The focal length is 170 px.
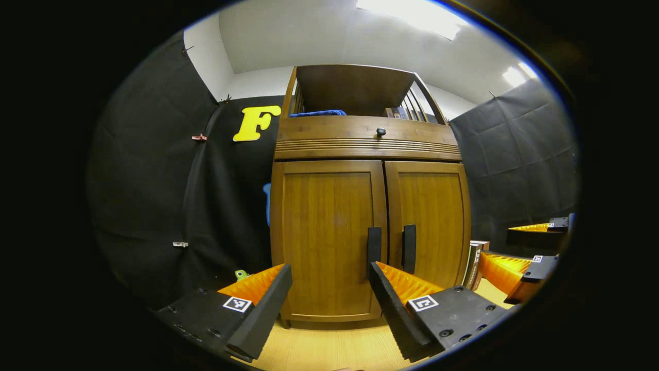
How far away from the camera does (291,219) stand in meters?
0.377

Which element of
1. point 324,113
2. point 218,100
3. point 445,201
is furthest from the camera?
point 218,100

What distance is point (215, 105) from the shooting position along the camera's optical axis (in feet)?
2.869

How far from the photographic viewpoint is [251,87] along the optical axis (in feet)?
4.731

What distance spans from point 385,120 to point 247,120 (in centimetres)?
88.4

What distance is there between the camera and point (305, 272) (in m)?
0.352

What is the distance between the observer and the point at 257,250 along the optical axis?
0.777 metres

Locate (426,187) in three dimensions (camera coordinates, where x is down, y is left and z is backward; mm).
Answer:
(0, -265, -392)

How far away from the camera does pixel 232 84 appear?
4.623ft

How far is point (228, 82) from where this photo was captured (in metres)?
1.459

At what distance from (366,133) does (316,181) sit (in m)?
0.208

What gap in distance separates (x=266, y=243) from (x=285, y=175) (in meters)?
0.598

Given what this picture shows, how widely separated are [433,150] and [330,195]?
1.130ft

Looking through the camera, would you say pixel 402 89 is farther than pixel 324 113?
Yes

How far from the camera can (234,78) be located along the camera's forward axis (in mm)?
1449

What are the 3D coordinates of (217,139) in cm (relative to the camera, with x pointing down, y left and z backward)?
(-33.7, 69.7, -82.8)

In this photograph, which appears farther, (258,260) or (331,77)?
(258,260)

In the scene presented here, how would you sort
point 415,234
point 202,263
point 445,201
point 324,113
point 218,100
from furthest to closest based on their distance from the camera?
1. point 218,100
2. point 202,263
3. point 324,113
4. point 445,201
5. point 415,234

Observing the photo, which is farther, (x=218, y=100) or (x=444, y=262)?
(x=218, y=100)

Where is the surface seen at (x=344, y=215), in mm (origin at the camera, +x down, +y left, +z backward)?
(75, -37, -383)

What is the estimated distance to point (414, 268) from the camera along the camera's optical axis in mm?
311

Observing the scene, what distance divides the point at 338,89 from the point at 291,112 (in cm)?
36.9

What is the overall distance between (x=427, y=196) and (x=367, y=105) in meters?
0.749
